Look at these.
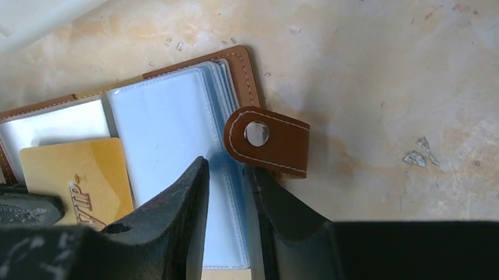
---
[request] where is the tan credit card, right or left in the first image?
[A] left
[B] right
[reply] A
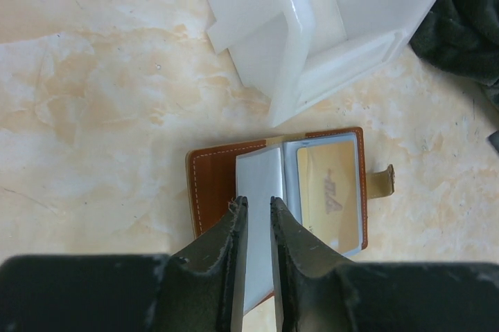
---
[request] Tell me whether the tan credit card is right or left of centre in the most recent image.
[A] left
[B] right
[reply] B
